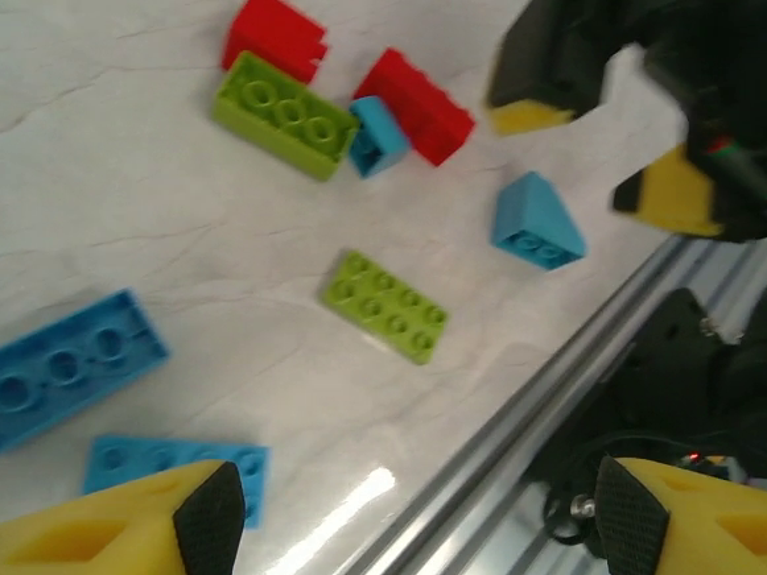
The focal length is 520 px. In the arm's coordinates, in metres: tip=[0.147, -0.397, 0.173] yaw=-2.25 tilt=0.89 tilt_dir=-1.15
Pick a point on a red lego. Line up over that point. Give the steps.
Red lego: pixel (268, 29)
Going straight down, the gripper lands at: (253, 473)
Gap right in the picture ~ -0.014 m, ignoring height (the point only appears right of the landing spot because of the viewpoint)
Gap up in the picture ~ 0.199 m
Picture right, in the arm's axes = (cos(yaw), sin(yaw)) = (cos(-2.25), sin(-2.25)) = (-0.628, -0.778)
Picture up, in the arm's axes = (-sin(yaw), cos(yaw)) = (0.778, -0.628)
Move = gap right * picture right + gap up * picture up = -0.014 * (-0.628, -0.778) + 0.199 * (0.778, -0.628) = (0.164, -0.114) m
New position = tip + move = (0.147, -0.397) + (0.164, -0.114) = (0.311, -0.511) m
Length of the move = sqrt(0.164**2 + (-0.114)**2) = 0.200 m
Lined up already (within 0.02 m)? 0.200 >= 0.02, so no
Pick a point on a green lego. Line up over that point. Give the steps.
Green lego: pixel (262, 104)
Going straight down, the gripper lands at: (253, 473)
Gap right in the picture ~ -0.012 m
Gap up in the picture ~ 0.164 m
Picture right, in the arm's axes = (cos(yaw), sin(yaw)) = (cos(-2.25), sin(-2.25)) = (-0.628, -0.778)
Picture up, in the arm's axes = (-sin(yaw), cos(yaw)) = (0.778, -0.628)
Move = gap right * picture right + gap up * picture up = -0.012 * (-0.628, -0.778) + 0.164 * (0.778, -0.628) = (0.135, -0.094) m
New position = tip + move = (0.147, -0.397) + (0.135, -0.094) = (0.282, -0.491) m
Length of the move = sqrt(0.135**2 + (-0.094)**2) = 0.165 m
Lined up already (within 0.02 m)? 0.165 >= 0.02, so no
